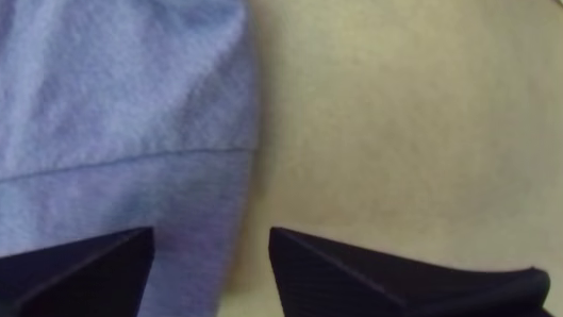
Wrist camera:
Input: how much further back is the spot at pixel 517,101 compared to the sleeve at pixel 97,206
Answer in a sentence.
Output: Relative to the sleeve at pixel 97,206, the spot at pixel 517,101 is further back by 31 mm.
Input: How far would I have to move to get from the spot at pixel 158,290 to the sleeve at pixel 97,206 in a straight line? Answer in a sentence.
Output: From the spot at pixel 158,290 to the sleeve at pixel 97,206 it is 35 mm.
Input: Which is the more distant of the spot at pixel 53,162 and the spot at pixel 519,32? Answer in a sentence.
Output: Between the spot at pixel 519,32 and the spot at pixel 53,162, the one that lies farther from the camera is the spot at pixel 519,32.
Input: Quick check: how far is the spot at pixel 519,32 from the spot at pixel 279,232? Answer in a sentence.
Output: Between the spot at pixel 519,32 and the spot at pixel 279,232, the distance is 149 mm.
Input: the depth at the spot at pixel 208,217? Answer in a sentence.
Output: The distance from the camera to the spot at pixel 208,217 is 113 mm.
Input: Straight-line distance, the spot at pixel 208,217 to the spot at pixel 53,162? Answer in a sentence.
Output: The 3D distance between the spot at pixel 208,217 and the spot at pixel 53,162 comes to 60 mm.
Input: Is distance camera to the spot at pixel 279,232 smaller than 50 mm? Return a boolean.
Output: False
